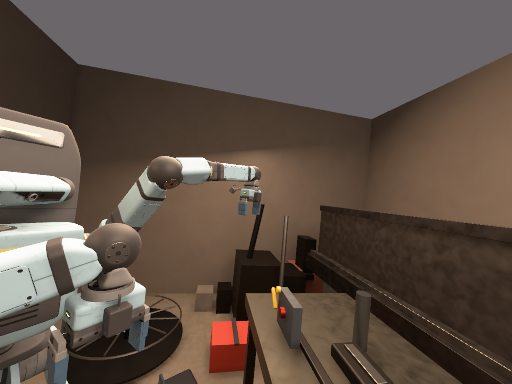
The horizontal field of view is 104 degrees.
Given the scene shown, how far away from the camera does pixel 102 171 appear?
8.590ft

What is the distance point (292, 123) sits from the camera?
10.241 ft

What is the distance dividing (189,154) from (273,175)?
1.25 m

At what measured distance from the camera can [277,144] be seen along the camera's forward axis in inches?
121.01

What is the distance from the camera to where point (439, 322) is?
100.7cm

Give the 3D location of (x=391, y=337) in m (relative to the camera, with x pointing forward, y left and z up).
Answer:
(0.918, -0.615, -0.661)

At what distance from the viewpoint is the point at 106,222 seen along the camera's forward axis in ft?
2.28

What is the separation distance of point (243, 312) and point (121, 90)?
312.6cm

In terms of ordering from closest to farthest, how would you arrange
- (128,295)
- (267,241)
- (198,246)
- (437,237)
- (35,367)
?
(128,295)
(35,367)
(437,237)
(198,246)
(267,241)

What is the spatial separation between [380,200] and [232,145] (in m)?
2.36

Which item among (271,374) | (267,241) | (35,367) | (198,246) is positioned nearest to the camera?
(271,374)

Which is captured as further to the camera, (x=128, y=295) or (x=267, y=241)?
(x=267, y=241)

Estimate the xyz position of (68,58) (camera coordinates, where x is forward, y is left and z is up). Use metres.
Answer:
(2.409, 2.234, 1.591)

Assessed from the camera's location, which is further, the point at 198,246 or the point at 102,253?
the point at 198,246

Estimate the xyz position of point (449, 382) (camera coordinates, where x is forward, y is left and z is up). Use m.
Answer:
(0.702, -0.671, -0.661)

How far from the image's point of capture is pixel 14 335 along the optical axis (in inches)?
21.25

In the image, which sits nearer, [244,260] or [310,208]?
[244,260]

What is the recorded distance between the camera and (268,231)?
9.978 ft

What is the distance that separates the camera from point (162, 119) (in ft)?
9.06

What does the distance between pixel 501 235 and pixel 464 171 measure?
1682mm

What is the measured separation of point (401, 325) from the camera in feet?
3.63

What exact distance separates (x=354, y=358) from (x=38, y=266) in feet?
2.94

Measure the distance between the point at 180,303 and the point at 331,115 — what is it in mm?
3482
